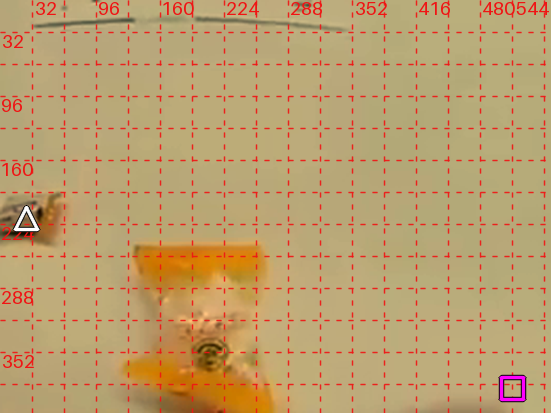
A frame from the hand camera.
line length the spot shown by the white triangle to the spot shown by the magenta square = 0.224 m
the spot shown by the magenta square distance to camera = 0.138 m
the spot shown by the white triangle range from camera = 0.189 m
